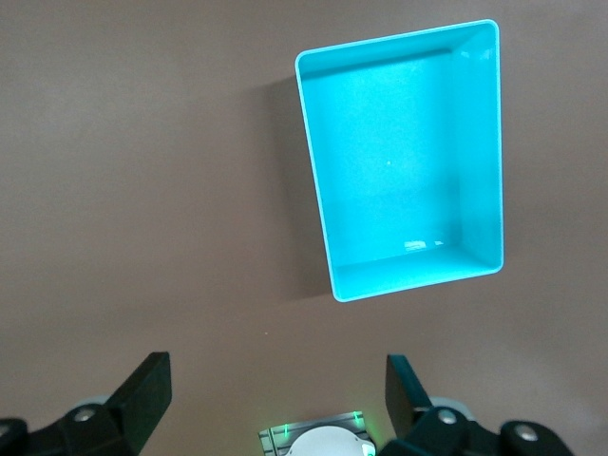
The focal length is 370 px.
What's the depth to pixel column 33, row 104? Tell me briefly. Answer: Depth: 19.9 inches.
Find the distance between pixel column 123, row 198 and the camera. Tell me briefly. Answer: Its depth is about 21.5 inches.
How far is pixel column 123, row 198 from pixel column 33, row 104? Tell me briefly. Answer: ~6.7 inches
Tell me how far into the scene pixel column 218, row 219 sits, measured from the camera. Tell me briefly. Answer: Roughly 22.1 inches from the viewpoint.
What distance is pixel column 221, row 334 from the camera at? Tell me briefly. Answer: I'd say 24.1 inches.
